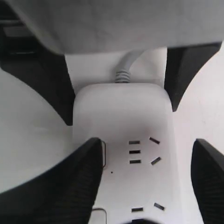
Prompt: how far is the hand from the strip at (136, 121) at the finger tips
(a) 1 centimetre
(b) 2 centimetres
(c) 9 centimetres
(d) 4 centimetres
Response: (d) 4 centimetres

